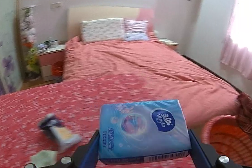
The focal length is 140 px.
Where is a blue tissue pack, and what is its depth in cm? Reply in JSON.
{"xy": [143, 129], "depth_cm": 10.5}
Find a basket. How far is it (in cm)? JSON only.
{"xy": [226, 138], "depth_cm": 43.9}
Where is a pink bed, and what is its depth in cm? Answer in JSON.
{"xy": [146, 63], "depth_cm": 133.1}
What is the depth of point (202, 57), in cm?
271.8
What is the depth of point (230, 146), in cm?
44.3
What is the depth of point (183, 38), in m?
2.843
